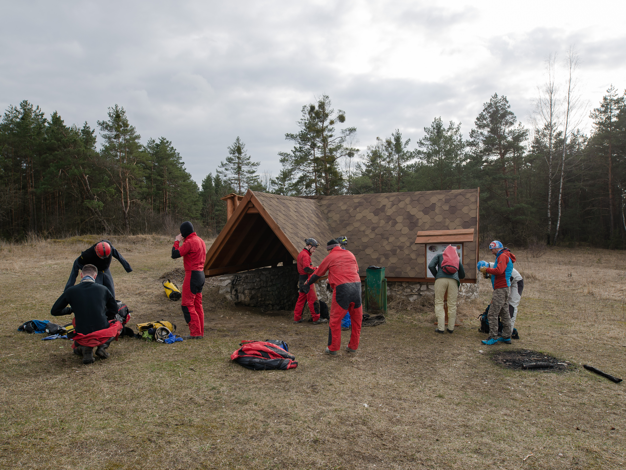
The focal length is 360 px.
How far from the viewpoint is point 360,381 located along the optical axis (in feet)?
15.6

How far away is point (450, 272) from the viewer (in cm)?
693

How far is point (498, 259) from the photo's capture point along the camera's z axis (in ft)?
20.8

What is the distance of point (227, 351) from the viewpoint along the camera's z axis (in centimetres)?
571

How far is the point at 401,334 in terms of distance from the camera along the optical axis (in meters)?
7.07

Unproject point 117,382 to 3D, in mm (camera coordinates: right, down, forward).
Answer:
(-2346, 1767, 4379)

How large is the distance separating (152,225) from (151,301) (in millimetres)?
24164

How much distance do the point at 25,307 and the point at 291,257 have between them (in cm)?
723

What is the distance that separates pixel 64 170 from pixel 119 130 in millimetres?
5160

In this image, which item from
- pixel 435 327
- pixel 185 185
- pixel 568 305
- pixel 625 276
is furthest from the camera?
pixel 185 185

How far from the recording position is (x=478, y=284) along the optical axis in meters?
13.0

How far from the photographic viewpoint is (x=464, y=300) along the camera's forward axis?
31.4 ft

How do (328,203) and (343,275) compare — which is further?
(328,203)

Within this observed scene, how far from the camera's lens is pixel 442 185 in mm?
27312

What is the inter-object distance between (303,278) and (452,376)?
3623 millimetres

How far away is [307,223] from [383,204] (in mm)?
2692

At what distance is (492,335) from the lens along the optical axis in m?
6.39

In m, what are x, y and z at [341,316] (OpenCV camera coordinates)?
(0.44, 1.26, 5.62)

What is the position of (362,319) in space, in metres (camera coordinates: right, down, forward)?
(0.93, 1.58, 6.86)

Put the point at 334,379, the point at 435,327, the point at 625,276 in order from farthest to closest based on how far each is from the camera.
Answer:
the point at 625,276 > the point at 435,327 > the point at 334,379

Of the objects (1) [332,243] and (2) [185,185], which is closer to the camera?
(1) [332,243]

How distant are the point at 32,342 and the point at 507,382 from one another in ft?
23.1
